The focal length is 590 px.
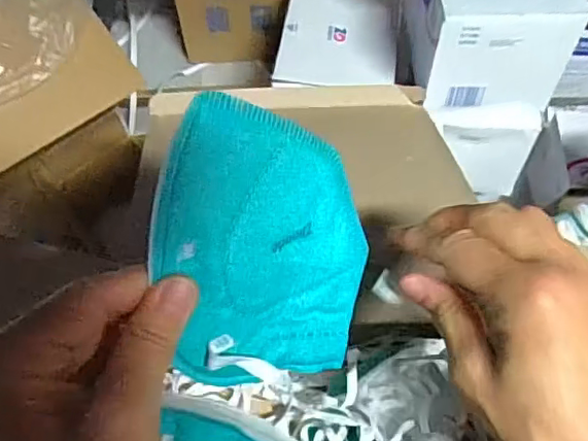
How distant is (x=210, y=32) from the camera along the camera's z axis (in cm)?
111.6

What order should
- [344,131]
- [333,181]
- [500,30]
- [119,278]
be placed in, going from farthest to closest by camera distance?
[500,30], [344,131], [333,181], [119,278]

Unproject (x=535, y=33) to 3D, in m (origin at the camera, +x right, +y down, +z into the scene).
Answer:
(0.302, -0.234, 0.722)

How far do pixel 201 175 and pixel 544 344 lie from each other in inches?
6.05

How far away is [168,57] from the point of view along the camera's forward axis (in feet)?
3.936

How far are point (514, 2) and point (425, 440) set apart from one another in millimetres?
554

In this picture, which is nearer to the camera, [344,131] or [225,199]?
[225,199]

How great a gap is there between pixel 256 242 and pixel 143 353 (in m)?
0.063

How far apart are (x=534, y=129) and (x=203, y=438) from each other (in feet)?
2.505

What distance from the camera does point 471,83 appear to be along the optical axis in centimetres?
79.4

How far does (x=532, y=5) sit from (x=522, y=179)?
1.644 ft

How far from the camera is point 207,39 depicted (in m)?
1.124

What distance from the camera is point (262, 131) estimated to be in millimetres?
240

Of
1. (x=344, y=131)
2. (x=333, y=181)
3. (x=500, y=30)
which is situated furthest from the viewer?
(x=500, y=30)

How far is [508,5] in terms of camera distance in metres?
0.719

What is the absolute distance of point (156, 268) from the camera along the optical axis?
0.751ft

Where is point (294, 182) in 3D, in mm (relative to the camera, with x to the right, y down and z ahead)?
(0, -16, 253)

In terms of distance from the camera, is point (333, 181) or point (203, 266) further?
point (333, 181)

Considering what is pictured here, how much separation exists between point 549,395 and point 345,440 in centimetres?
23.5

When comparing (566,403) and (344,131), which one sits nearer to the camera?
(566,403)

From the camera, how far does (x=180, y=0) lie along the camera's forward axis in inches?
42.29

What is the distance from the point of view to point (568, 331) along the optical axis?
0.235 metres

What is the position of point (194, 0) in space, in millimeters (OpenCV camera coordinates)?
(-180, -397, 1071)
